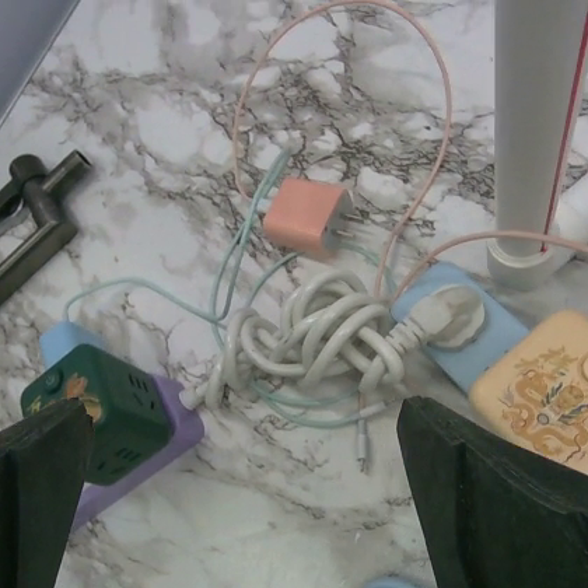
> To close the horizontal gap between the purple USB strip and the gripper by moving only the purple USB strip, should it be shifted left or right?
right
> Hand placement for shoving the purple USB strip away from the gripper: left or right side of it, from the camera's view?
right
> Would a leftward sideways sweep of the gripper, in the camera's view, be the direction that could clip the socket block seen at (121, 399)?
yes
